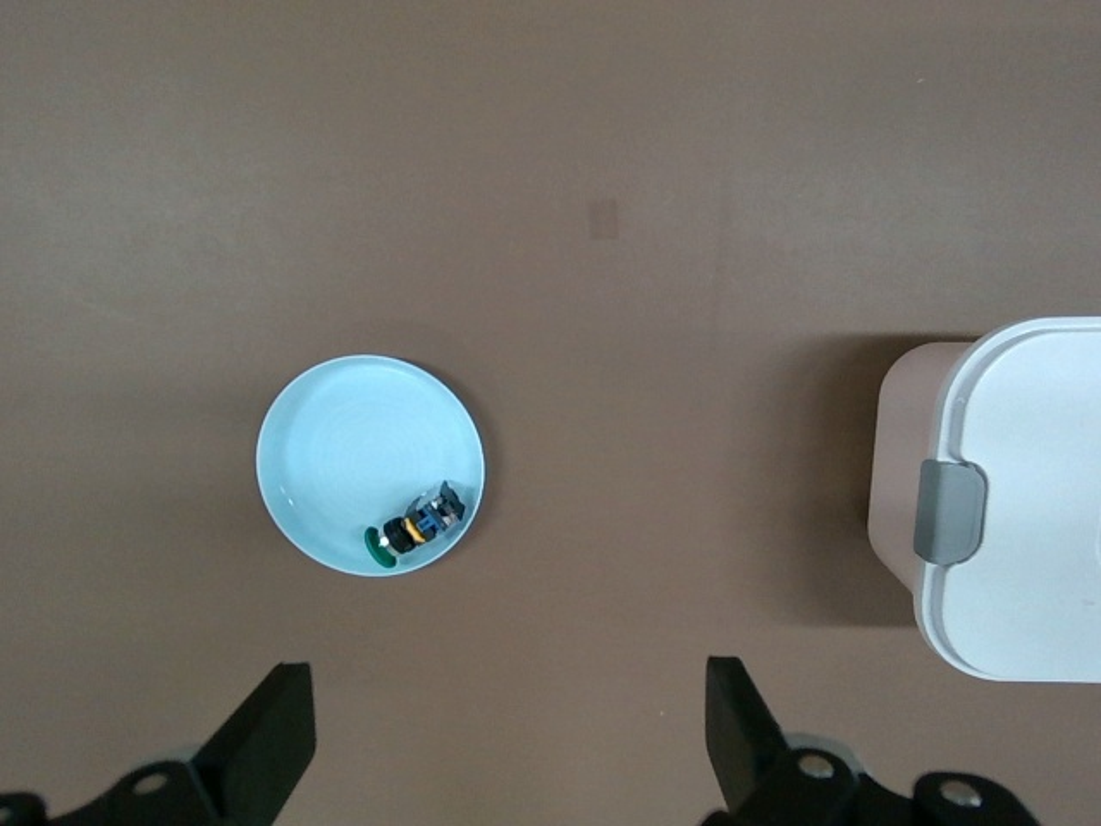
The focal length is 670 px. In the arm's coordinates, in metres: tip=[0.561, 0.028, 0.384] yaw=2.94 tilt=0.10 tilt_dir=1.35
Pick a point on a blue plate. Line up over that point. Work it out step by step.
Blue plate: pixel (365, 431)
Spot straight below the gripper: (544, 405)
Gap right in the picture: about -0.148 m
Gap up in the picture: about -0.018 m
Picture right, in the arm's axes = (cos(yaw), sin(yaw)) = (cos(2.94), sin(2.94)) = (-0.980, 0.200)
Picture up, in the arm's axes = (-sin(yaw), cos(yaw)) = (-0.200, -0.980)
Move = gap right * picture right + gap up * picture up = -0.148 * (-0.980, 0.200) + (-0.018) * (-0.200, -0.980) = (0.149, -0.012) m
Target = tip + move = (0.561, 0.028) + (0.149, -0.012) = (0.710, 0.016) m
Distance to move = sqrt(0.149^2 + (-0.012)^2) = 0.149 m
Lined up before moving (within 0.02 m)? 0.149 >= 0.02, so no
